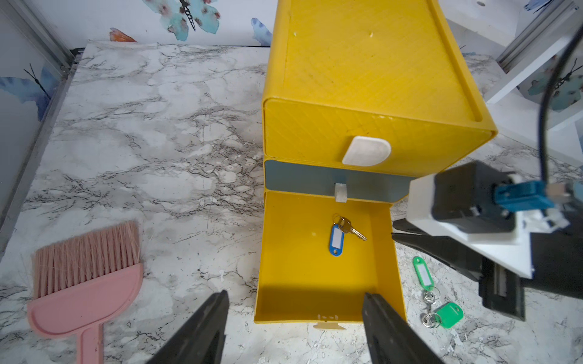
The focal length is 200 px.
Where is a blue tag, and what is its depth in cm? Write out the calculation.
Position in the image: (337, 237)
Edges: (334, 255), (339, 228)
Apparent span = sqrt((339 - 334)**2 + (255 - 228)**2) = 27 px
Actual span ~ 4.2 cm
Distance = focal length * actual span / apparent span = 200 * 4.2 / 27 = 31.1 cm
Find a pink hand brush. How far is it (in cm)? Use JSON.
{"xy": [88, 269], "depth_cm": 27.0}
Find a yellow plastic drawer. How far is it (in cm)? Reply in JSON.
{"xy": [369, 72], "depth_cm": 16.9}
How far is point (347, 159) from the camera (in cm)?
18.5
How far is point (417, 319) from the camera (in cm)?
30.1
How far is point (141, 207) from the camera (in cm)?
31.6
